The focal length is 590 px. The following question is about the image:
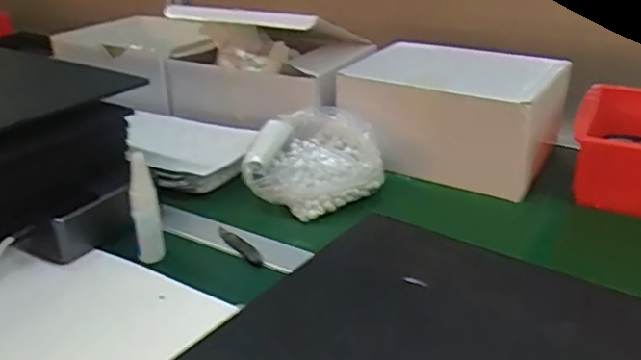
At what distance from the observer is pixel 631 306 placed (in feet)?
1.58

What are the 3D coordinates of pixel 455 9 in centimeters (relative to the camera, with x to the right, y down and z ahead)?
(45.0, -56.8, 196.5)

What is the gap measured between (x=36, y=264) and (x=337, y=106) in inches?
15.15

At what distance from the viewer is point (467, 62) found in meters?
0.75

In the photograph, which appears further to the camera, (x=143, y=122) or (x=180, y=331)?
(x=143, y=122)

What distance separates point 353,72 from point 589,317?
15.70 inches

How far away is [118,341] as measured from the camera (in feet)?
1.49

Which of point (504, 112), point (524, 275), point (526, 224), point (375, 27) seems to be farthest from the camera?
point (375, 27)

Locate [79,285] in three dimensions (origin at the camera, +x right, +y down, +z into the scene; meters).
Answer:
(-0.218, 0.095, 0.534)

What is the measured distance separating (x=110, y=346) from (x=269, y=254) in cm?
19.5

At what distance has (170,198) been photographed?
661mm

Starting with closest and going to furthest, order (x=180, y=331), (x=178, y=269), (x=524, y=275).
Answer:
(x=180, y=331) < (x=524, y=275) < (x=178, y=269)

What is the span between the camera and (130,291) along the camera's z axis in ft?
1.71

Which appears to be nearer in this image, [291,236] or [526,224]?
[291,236]

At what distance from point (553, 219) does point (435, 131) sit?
0.20m

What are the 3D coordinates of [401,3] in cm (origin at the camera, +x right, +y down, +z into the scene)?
(25.9, -56.3, 188.2)

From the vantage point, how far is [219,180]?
2.334ft

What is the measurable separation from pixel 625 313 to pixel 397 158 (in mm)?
309

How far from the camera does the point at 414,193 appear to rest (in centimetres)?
72.0

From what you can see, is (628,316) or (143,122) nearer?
(628,316)

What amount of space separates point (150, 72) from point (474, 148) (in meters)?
0.48

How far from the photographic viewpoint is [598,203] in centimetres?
64.2

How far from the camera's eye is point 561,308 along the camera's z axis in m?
0.50
